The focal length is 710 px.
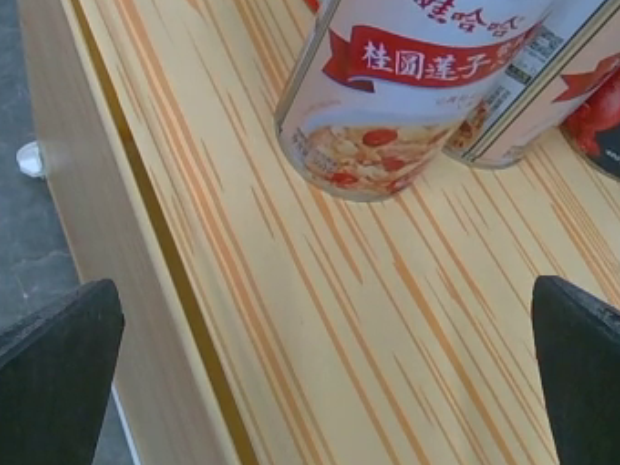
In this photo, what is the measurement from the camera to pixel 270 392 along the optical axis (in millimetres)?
222

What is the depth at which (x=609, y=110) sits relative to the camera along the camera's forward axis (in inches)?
11.74

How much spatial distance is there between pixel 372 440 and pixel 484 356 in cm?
5.6

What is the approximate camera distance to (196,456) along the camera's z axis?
0.871ft

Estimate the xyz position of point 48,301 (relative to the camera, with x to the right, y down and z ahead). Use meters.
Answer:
(-0.196, 0.051, 0.541)

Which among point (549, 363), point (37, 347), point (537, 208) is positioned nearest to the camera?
point (37, 347)

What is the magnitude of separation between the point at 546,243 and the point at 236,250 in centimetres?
13.4

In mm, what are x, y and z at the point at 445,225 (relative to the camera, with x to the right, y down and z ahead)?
(54, -3, 284)

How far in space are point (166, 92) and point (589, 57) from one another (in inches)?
6.01

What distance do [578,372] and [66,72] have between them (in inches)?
10.35

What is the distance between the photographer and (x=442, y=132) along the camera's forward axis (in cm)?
24.4

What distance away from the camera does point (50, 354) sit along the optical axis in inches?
4.49

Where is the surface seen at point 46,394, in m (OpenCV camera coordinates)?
(-0.041, 0.025, 0.112)

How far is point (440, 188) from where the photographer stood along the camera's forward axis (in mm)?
293

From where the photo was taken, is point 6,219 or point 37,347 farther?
point 6,219

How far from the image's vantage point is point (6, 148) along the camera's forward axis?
23.29 inches

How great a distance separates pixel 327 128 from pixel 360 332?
7.2 centimetres

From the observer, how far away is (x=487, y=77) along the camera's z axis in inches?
8.65

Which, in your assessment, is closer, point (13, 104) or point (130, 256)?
point (130, 256)

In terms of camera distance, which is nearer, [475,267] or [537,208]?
[475,267]

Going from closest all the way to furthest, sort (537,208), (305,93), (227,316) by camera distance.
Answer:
1. (227,316)
2. (305,93)
3. (537,208)

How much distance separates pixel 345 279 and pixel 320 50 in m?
0.08

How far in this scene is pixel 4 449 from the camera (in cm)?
9.9
